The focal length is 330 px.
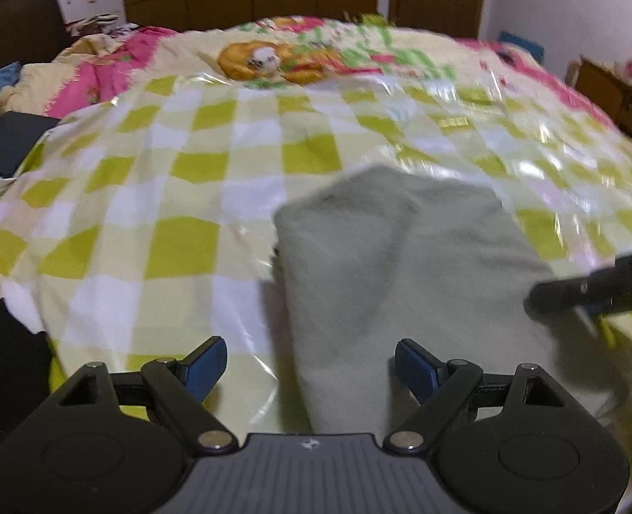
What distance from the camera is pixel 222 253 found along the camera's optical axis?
0.734 ft

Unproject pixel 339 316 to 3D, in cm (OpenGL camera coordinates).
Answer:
(1.0, -2.6, -14.0)

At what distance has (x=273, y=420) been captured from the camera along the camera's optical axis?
155mm

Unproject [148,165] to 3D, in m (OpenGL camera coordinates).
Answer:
(-0.164, 0.090, -0.278)

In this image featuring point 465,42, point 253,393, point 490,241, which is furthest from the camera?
point 465,42

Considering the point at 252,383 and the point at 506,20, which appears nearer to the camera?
the point at 252,383

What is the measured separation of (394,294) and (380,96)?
0.41 metres

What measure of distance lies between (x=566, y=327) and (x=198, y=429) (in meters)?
0.21

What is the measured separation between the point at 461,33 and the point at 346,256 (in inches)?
127.23

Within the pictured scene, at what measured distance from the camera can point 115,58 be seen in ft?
2.11

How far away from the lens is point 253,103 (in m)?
0.36

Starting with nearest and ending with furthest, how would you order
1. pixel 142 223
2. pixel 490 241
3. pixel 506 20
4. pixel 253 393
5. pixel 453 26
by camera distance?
pixel 253 393
pixel 490 241
pixel 142 223
pixel 506 20
pixel 453 26

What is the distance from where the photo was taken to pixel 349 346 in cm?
13.4

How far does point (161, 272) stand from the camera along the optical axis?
0.682 feet

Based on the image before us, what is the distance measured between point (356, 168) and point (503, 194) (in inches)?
5.91

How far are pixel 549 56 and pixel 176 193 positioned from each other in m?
2.73

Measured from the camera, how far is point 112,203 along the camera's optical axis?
0.805 feet

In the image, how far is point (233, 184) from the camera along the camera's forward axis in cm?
27.2

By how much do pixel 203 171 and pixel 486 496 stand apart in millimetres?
303

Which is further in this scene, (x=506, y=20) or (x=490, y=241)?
(x=506, y=20)

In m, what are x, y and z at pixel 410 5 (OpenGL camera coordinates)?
(0.808, 2.125, -2.032)

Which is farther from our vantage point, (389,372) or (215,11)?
(215,11)

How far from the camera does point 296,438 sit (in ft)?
0.19
